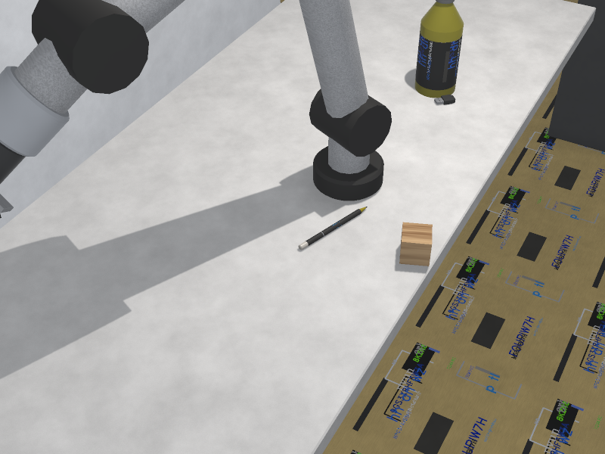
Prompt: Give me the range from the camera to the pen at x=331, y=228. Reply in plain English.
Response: Its depth is about 1.13 m.

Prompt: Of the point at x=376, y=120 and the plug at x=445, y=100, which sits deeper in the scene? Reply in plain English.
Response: The plug at x=445, y=100 is further.

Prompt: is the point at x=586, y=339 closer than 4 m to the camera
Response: yes

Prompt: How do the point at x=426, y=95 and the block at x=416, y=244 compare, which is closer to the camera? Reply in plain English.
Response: The block at x=416, y=244 sits closer.

